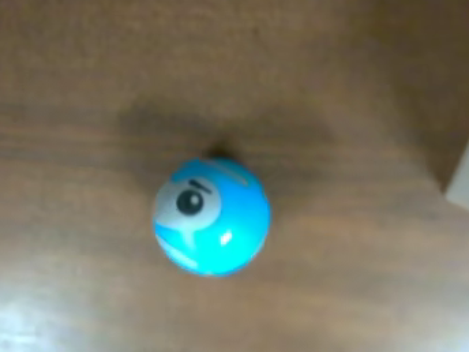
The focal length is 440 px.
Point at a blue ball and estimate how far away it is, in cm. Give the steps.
Position in the image: (213, 210)
Opposite edges: (154, 218), (270, 218)
Span in pixels = 270 - 154 = 116 px
Real span ≈ 5.7 cm
Distance = focal length * real span / span in pixels = 440 * 5.7 / 116 = 21.6 cm
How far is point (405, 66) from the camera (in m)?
0.227
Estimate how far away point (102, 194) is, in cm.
27.2
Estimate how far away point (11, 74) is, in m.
0.264
